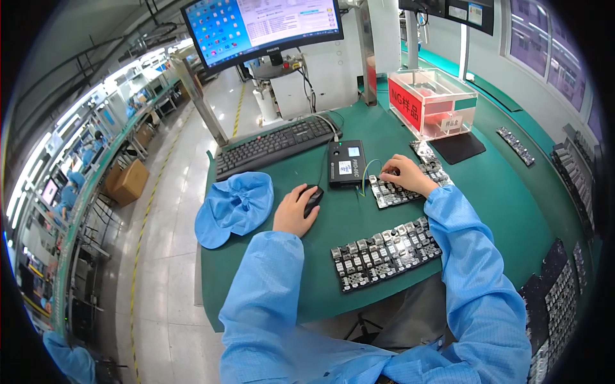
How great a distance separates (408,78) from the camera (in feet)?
1.957

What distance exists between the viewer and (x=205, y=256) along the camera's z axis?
453mm

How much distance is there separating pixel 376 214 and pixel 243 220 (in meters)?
0.317

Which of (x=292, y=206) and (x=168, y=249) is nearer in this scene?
(x=292, y=206)

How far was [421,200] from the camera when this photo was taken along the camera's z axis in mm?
418

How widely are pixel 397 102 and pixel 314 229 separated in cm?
55.1

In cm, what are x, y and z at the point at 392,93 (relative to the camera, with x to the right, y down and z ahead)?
(32.7, -36.6, 62.9)

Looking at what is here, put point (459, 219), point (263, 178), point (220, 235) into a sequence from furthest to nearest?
point (263, 178), point (220, 235), point (459, 219)

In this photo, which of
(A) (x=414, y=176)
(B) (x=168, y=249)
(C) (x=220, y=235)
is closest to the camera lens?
(A) (x=414, y=176)

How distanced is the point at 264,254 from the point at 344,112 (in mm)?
583

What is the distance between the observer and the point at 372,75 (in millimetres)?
616

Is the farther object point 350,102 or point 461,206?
point 350,102

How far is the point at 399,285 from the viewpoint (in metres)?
0.326

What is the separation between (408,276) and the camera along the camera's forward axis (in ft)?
1.074

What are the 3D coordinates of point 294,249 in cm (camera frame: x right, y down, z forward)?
(-2.3, 11.5, 37.3)

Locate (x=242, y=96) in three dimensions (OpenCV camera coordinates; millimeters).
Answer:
(-1039, -1544, 2872)

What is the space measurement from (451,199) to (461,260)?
0.131 metres

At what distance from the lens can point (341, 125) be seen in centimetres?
64.0

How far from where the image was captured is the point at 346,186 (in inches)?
19.19

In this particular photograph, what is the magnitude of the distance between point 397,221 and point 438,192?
0.367 ft

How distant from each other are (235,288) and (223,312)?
0.062 meters

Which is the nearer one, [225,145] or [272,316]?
[272,316]

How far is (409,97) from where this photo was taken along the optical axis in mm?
518
